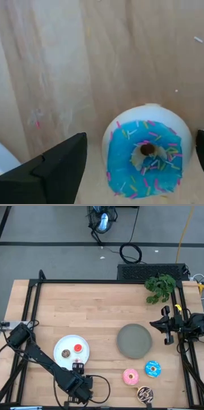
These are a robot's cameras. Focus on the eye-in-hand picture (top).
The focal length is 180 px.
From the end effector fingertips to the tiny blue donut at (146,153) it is 17 mm.
